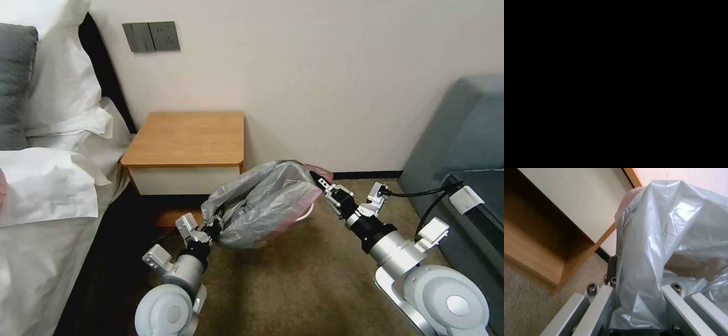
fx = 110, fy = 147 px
> Determine whether pixel (519, 316) is positioned at a distance of less than 0.82 m from the camera.
Yes
> Determine whether pixel (526, 267) is positioned at a distance of less than 0.19 m from the camera.
No
> Determine whether pixel (513, 202) is positioned at a distance of less than 0.29 m from the camera.
No
> Determine whether pixel (587, 202) is positioned at a distance of less than 0.1 m from the camera.
No
